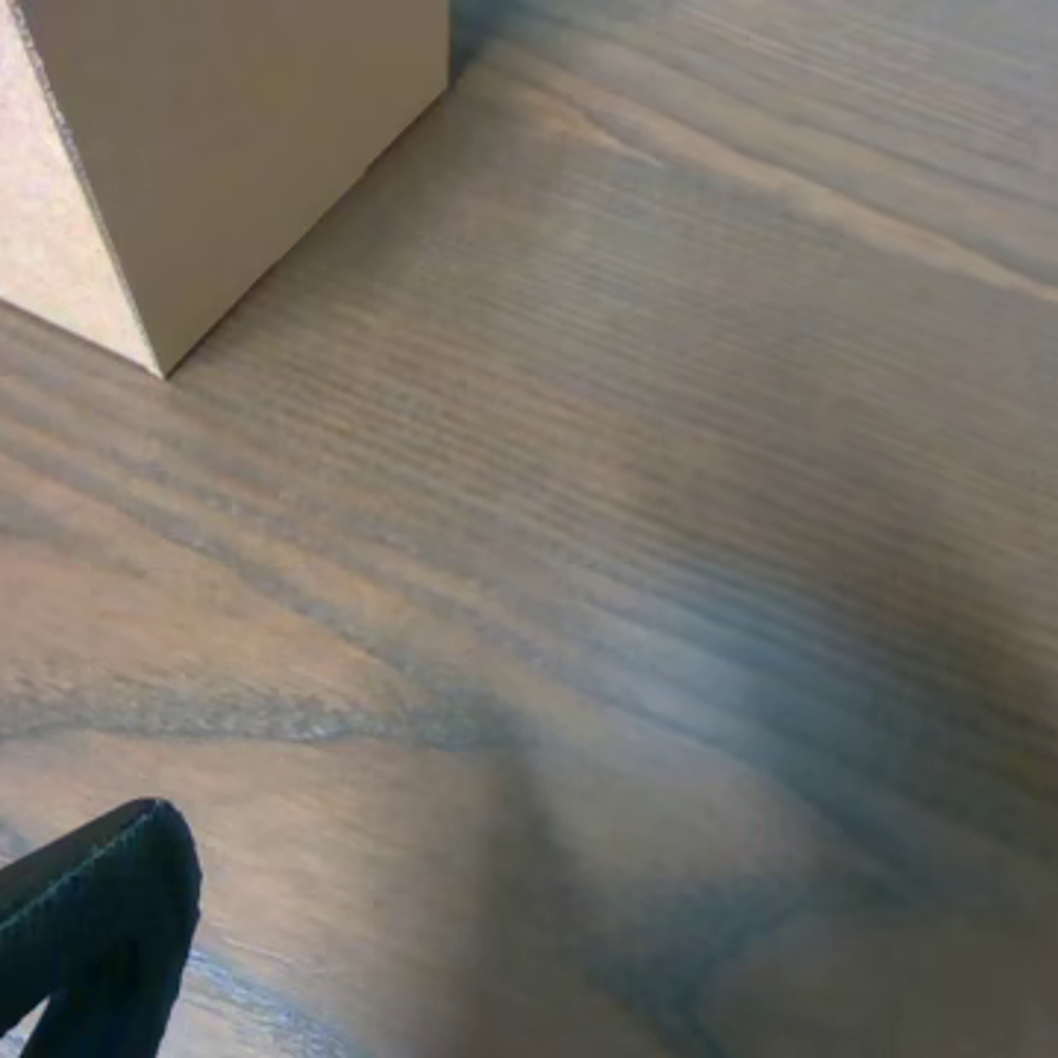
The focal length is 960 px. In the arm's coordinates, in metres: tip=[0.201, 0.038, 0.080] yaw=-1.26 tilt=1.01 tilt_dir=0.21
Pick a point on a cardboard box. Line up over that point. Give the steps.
Cardboard box: pixel (89, 148)
Where the gripper would land: (561, 993)
Offset right in the image ≈ -0.101 m
Offset up in the image ≈ 0.128 m
Image right, in the arm's axes = (cos(yaw), sin(yaw)) = (cos(-1.26), sin(-1.26)) = (0.306, -0.952)
Image up, in the arm's axes = (-sin(yaw), cos(yaw)) = (0.952, 0.306)
Move = offset right × image right + offset up × image up = -0.101 × (0.306, -0.952) + 0.128 × (0.952, 0.306) = (0.091, 0.135) m
New position = tip + move = (0.201, 0.038) + (0.091, 0.135) = (0.292, 0.173) m
Length of the move = √(0.091² + 0.135²) = 0.163 m
Lined up before the move (within 0.02 m)? 0.163 ≥ 0.02, so no
